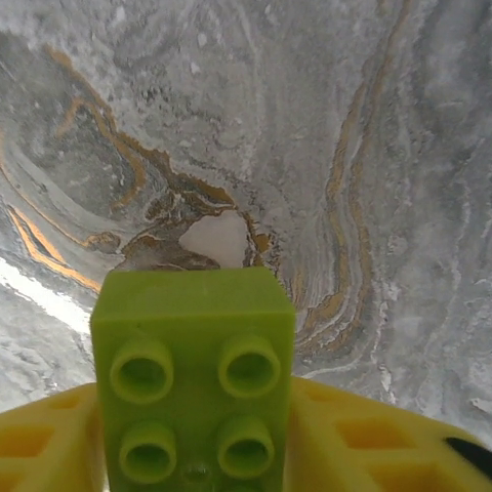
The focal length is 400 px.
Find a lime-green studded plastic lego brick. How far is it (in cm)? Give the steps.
Position in the image: (194, 345)
Edge pixels: (97, 379), (289, 379)
Apparent span = 289 - 97 = 192 px
Real span ≈ 3.3 cm
Distance = focal length * real span / apparent span = 400 * 3.3 / 192 = 6.9 cm
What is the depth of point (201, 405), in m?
0.069
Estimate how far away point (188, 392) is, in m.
0.068
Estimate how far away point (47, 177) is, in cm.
10.9
